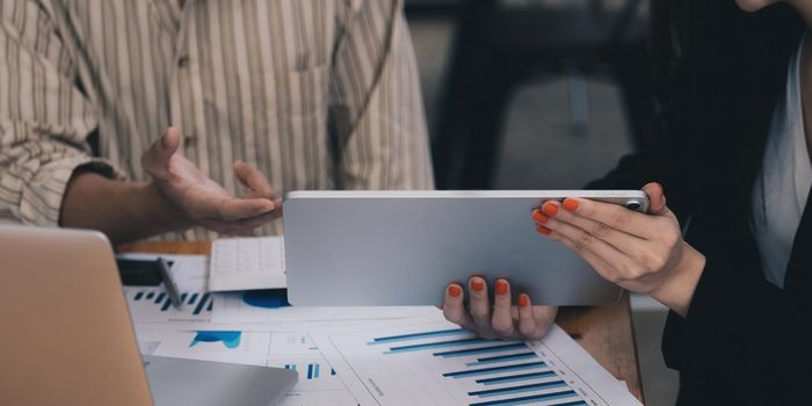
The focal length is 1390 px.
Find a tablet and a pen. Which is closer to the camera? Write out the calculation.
Tablet: at (433, 246), depth ≈ 101.0 cm
Pen: at (169, 282), depth ≈ 112.2 cm
Depths: 101.0 < 112.2
Closer to the camera: tablet
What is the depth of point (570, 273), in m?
1.039
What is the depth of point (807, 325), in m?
1.013
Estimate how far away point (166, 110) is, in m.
1.377
